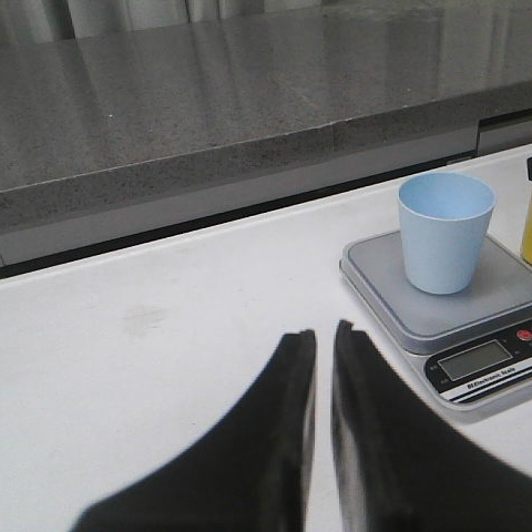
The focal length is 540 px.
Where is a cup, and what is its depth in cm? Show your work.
Location: (446, 207)
Endpoints: (446, 172), (446, 294)
Size in the image = 294 - 172 = 122 px
Physical size ≈ 10.2 cm
Depth = focal length * physical size / size in the image = 540 * 10.2 / 122 = 45.1 cm
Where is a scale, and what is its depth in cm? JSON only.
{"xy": [494, 338], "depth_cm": 43.3}
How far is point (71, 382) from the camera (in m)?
0.446
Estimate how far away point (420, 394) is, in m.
0.410
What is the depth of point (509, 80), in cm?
71.4
